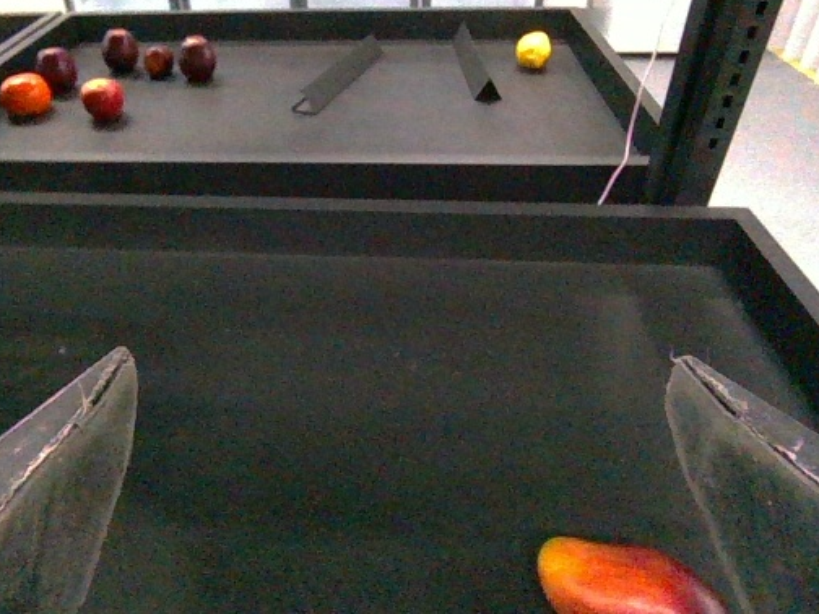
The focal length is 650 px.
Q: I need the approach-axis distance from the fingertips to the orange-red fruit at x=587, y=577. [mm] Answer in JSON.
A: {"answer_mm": 185}
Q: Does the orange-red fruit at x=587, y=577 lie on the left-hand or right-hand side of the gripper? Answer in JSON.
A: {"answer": "right"}
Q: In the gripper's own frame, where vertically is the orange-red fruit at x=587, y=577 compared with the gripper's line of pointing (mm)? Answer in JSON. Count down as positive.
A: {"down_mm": 352}
